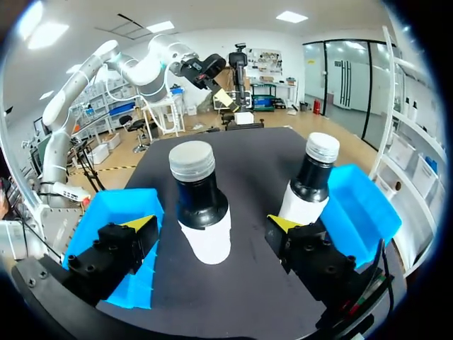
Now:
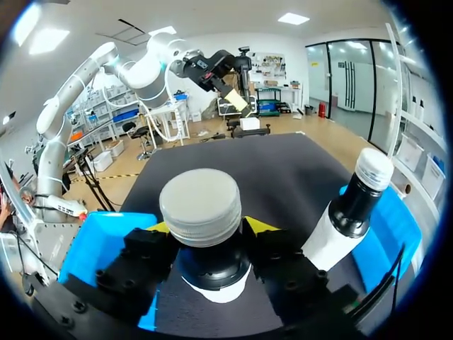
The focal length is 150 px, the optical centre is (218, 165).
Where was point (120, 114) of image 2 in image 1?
[116, 107]
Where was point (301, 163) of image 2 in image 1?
[285, 153]
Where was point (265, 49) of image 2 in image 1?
[262, 45]
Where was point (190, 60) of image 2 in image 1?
[187, 62]
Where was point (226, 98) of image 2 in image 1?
[215, 95]
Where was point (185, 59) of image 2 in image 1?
[182, 62]
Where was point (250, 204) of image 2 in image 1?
[237, 185]
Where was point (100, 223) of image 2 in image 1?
[106, 201]
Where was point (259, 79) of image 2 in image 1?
[255, 75]
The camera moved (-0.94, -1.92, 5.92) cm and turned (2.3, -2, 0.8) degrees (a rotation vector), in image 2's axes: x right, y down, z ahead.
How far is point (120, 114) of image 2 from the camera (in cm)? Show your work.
In image 1: (116, 107)
Lens distortion: too large to triangulate
Depth by eye ≈ 358.9 cm
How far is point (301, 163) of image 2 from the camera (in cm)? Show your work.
In image 1: (285, 153)
Lens distortion: too large to triangulate
Depth by eye ≈ 41.9 cm
